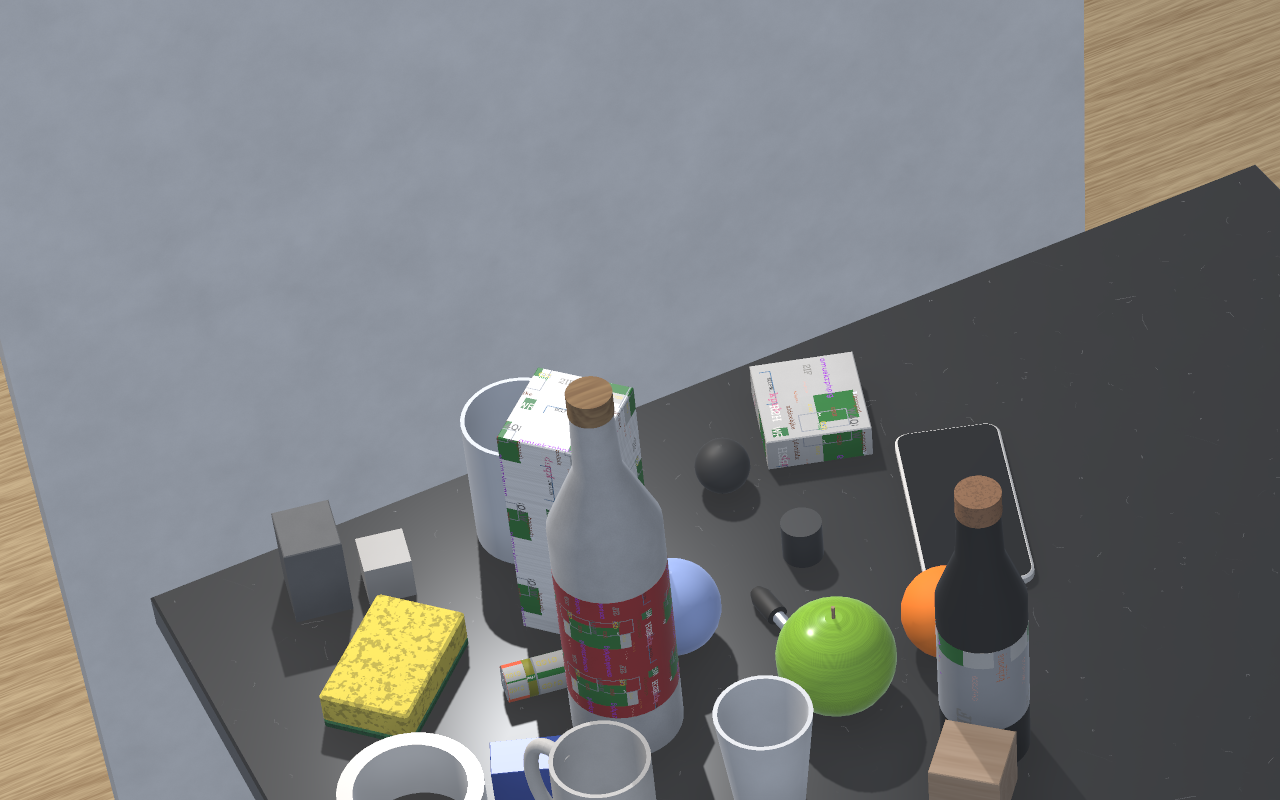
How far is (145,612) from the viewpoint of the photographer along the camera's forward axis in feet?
10.518

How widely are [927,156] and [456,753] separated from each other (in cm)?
88.3

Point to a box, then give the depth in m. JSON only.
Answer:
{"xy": [811, 410], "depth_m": 2.851}

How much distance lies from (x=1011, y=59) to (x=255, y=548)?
73.7 centimetres

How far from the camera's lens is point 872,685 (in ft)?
8.634

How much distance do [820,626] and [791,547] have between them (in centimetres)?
14.1

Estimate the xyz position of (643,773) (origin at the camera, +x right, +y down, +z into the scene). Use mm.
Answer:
(2, 235, 2498)

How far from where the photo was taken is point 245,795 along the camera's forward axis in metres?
3.390

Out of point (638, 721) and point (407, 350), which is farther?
point (407, 350)

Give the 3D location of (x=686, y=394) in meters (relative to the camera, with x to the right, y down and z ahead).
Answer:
(0.034, -0.004, 2.914)

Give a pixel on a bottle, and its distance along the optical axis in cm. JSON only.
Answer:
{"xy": [612, 580], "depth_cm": 254.3}

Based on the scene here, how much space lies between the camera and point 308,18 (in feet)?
9.559

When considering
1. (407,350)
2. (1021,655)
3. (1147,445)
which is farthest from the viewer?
(407,350)

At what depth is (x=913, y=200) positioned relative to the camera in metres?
3.315

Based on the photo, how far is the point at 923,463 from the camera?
2830 millimetres

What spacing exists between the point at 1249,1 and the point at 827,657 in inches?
73.01

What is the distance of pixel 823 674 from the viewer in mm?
2623

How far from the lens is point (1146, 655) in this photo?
2689 mm

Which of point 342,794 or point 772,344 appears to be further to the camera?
point 772,344
